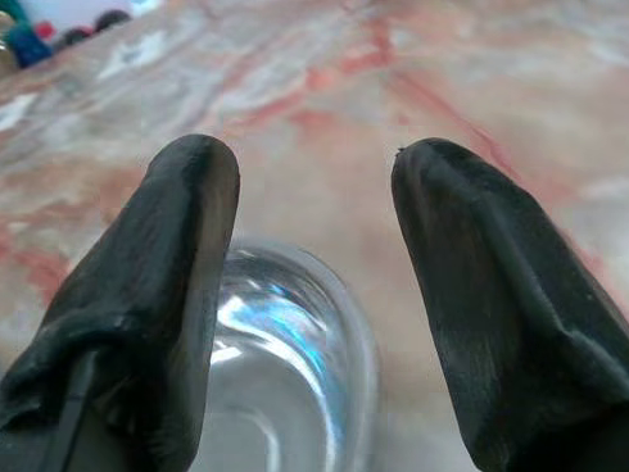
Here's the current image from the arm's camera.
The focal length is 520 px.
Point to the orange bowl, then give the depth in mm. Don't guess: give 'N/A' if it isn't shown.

N/A

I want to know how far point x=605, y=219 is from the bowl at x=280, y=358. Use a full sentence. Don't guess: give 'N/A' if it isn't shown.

Measured in 3D, the distance from point x=605, y=219 to the bowl at x=280, y=358 is 140mm.

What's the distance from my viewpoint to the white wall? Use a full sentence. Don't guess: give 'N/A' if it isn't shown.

N/A

